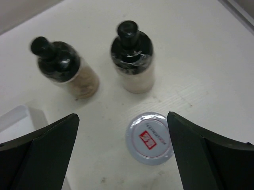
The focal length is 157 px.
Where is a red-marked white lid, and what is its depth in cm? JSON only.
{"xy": [150, 137], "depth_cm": 18.1}
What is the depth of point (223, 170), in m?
0.062
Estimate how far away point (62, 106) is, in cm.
31.6
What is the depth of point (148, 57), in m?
0.197
